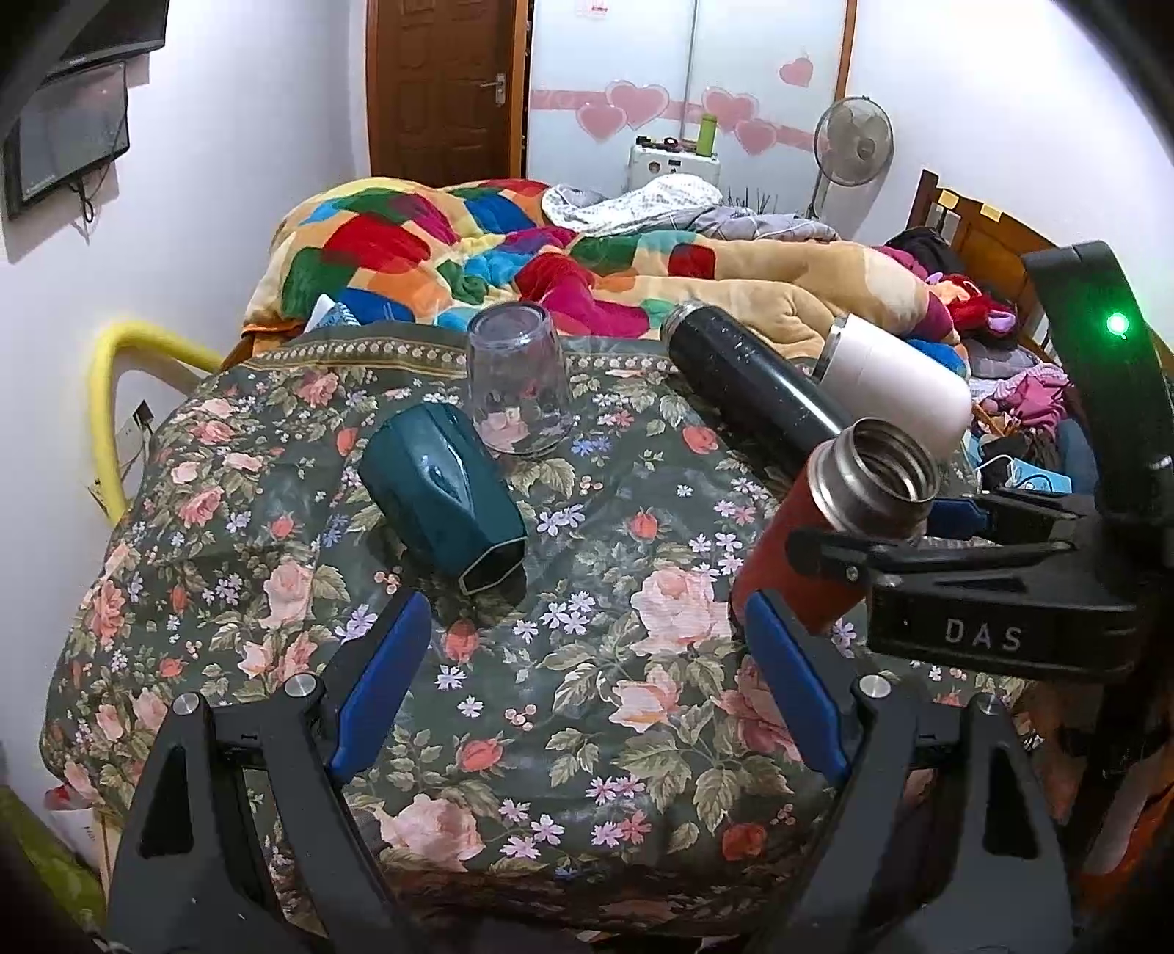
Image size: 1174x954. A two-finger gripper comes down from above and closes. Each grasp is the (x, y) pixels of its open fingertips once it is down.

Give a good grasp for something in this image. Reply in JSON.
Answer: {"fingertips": [[378, 531], [508, 465]]}

